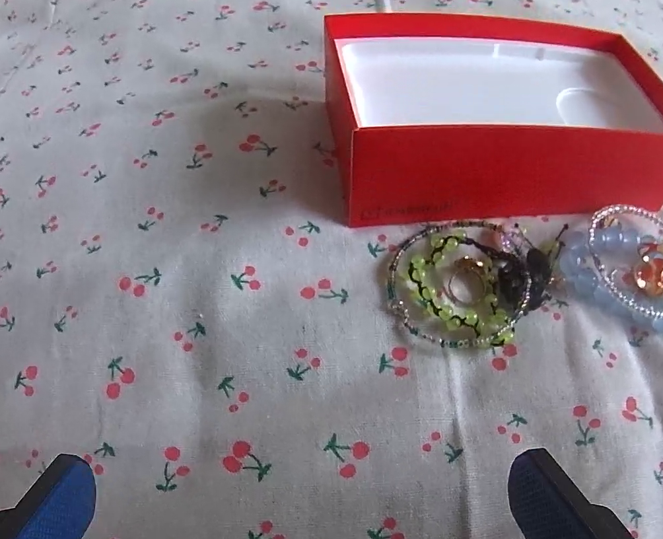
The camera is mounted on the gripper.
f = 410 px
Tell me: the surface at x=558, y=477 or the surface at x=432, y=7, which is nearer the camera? The surface at x=558, y=477
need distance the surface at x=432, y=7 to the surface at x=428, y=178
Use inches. 8 inches
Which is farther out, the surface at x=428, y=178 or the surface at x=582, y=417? The surface at x=428, y=178
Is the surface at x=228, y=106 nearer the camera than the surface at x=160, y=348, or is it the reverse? The surface at x=160, y=348
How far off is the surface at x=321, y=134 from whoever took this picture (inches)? 10 inches
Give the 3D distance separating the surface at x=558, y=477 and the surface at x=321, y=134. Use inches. 8 inches
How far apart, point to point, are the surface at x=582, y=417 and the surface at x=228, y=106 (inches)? 9 inches
